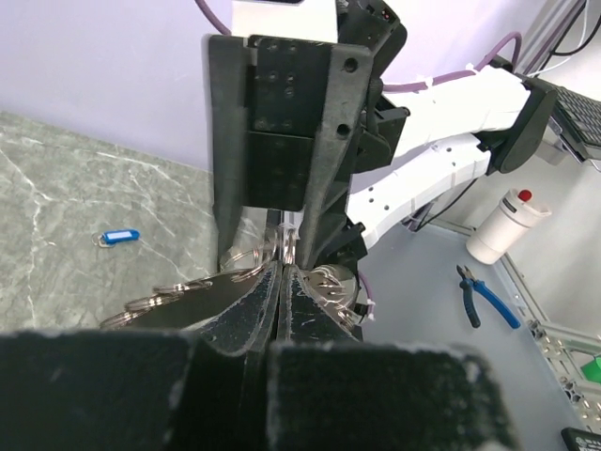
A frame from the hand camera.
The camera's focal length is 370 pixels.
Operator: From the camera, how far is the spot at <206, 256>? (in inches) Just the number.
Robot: 21.6
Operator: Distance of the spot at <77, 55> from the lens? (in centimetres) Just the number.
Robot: 61.2
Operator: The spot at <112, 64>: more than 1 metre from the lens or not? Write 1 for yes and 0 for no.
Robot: 0
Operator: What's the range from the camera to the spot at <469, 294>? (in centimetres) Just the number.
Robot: 68.8
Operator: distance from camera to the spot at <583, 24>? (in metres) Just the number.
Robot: 0.584
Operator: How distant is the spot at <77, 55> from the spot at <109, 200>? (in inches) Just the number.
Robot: 10.5
